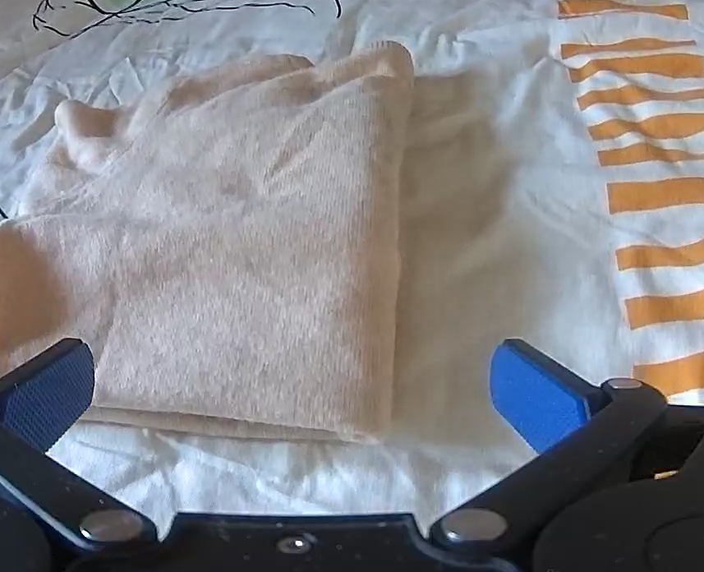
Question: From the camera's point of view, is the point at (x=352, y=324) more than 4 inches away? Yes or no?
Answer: Yes.

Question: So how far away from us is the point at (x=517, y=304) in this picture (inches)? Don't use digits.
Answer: Ten inches.

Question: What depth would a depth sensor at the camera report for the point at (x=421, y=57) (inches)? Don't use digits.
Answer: Fourteen inches.

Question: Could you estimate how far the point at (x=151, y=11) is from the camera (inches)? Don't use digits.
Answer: Eighteen inches.

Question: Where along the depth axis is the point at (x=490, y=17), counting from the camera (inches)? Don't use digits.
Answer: Fifteen inches.

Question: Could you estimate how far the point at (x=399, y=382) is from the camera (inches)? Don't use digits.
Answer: Nine inches.

